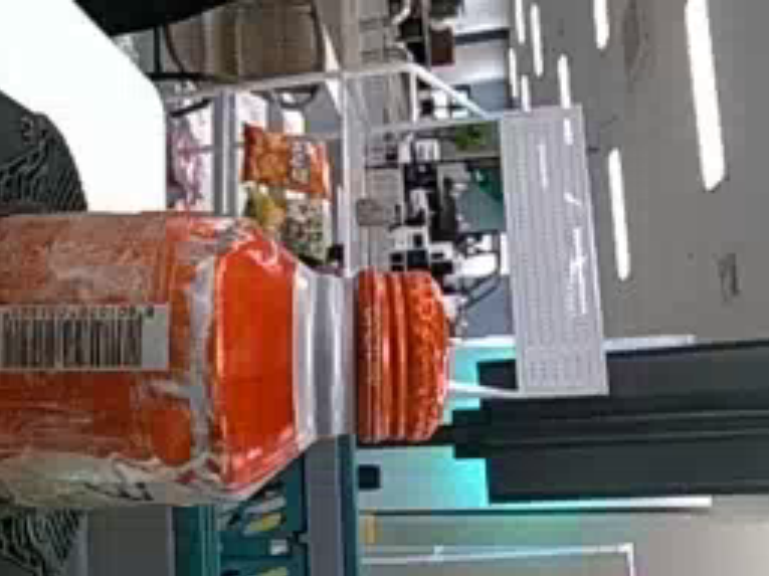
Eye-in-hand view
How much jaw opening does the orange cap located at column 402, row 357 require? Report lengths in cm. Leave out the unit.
1.9

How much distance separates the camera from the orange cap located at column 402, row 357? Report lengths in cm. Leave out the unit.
14.2

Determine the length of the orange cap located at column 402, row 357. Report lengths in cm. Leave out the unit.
3.7

